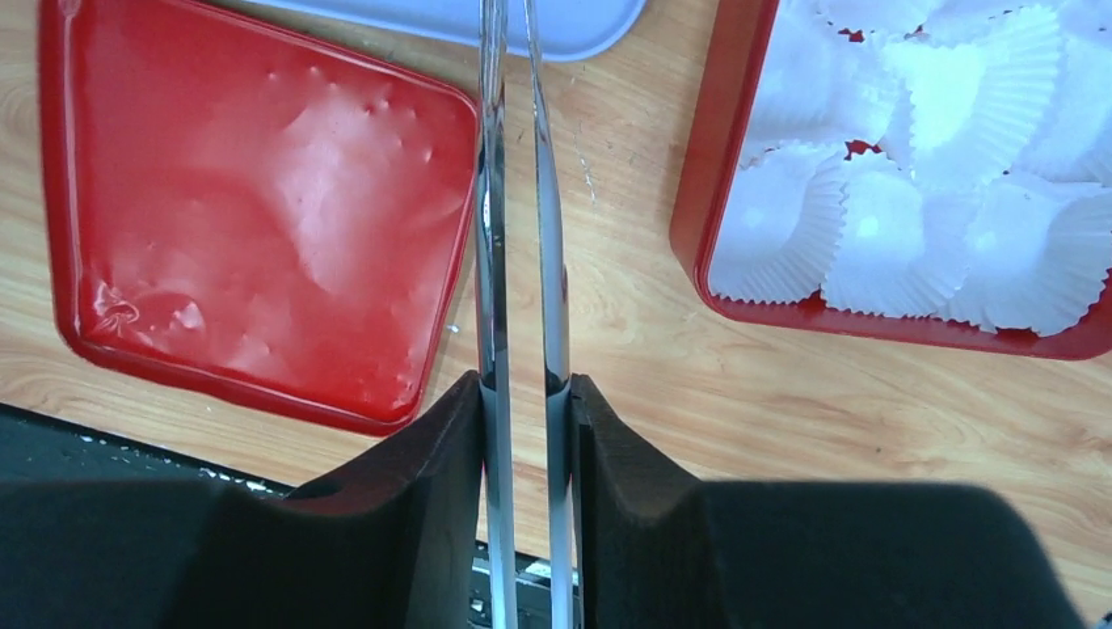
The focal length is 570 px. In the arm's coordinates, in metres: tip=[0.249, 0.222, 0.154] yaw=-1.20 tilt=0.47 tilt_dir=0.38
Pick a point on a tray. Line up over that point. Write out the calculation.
Tray: pixel (585, 25)
Where the gripper would land: (540, 243)
Gap right in the picture ≈ 0.019 m
Gap up in the picture ≈ 0.096 m
Picture right, in the arm's axes = (cos(yaw), sin(yaw)) = (cos(-1.20), sin(-1.20)) = (0.362, -0.932)
Picture up, in the arm's axes = (-sin(yaw), cos(yaw)) = (0.932, 0.362)
Move = gap right × picture right + gap up × picture up = 0.019 × (0.362, -0.932) + 0.096 × (0.932, 0.362) = (0.096, 0.017) m
Goal = tip + move = (0.249, 0.222) + (0.096, 0.017) = (0.345, 0.239) m
Distance to move = √(0.096² + 0.017²) = 0.097 m
Lined up before the move (within 0.02 m)? 0.097 ≥ 0.02, so no
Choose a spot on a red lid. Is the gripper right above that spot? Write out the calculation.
Red lid: pixel (260, 157)
Where the gripper would land: (540, 243)
Gap right in the picture ≈ -0.127 m
Gap up in the picture ≈ 0.042 m
Picture right, in the arm's axes = (cos(yaw), sin(yaw)) = (cos(-1.20), sin(-1.20)) = (0.362, -0.932)
Picture up, in the arm's axes = (-sin(yaw), cos(yaw)) = (0.932, 0.362)
Move = gap right × picture right + gap up × picture up = -0.127 × (0.362, -0.932) + 0.042 × (0.932, 0.362) = (-0.007, 0.134) m
Goal = tip + move = (0.249, 0.222) + (-0.007, 0.134) = (0.242, 0.356) m
Distance to move = √((-0.007)² + 0.134²) = 0.134 m
Lined up (within 0.02 m)? 0.134 ≥ 0.02, so no
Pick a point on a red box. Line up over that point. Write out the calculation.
Red box: pixel (708, 180)
Where the gripper would land: (540, 243)
Gap right in the picture ≈ 0.066 m
Gap up in the picture ≈ 0.039 m
Picture right, in the arm's axes = (cos(yaw), sin(yaw)) = (cos(-1.20), sin(-1.20)) = (0.362, -0.932)
Picture up, in the arm's axes = (-sin(yaw), cos(yaw)) = (0.932, 0.362)
Move = gap right × picture right + gap up × picture up = 0.066 × (0.362, -0.932) + 0.039 × (0.932, 0.362) = (0.060, -0.047) m
Goal = tip + move = (0.249, 0.222) + (0.060, -0.047) = (0.309, 0.175) m
Distance to move = √(0.060² + (-0.047)²) = 0.076 m
Lined up before the move (within 0.02 m)? 0.076 ≥ 0.02, so no
